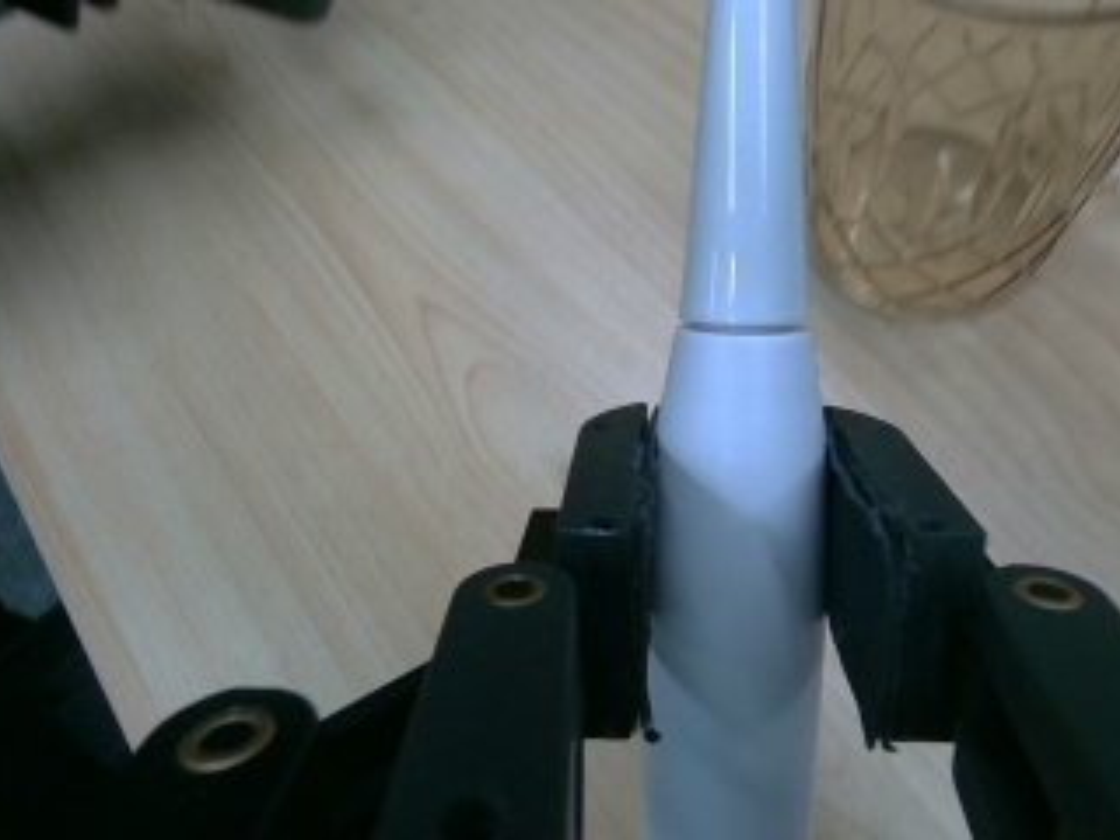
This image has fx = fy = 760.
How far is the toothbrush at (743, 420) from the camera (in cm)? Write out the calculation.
Actual size ≈ 1.9 cm
Endpoints: (659, 417), (820, 423)
Size in the image = √((820 − 659)² + (423 − 417)²) = 161 px
Distance = focal length × actual size / size in the image = 760 × 1.9 / 161 = 9.0 cm
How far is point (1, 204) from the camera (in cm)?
26.7
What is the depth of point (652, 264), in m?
0.227
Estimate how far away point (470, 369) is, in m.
0.220
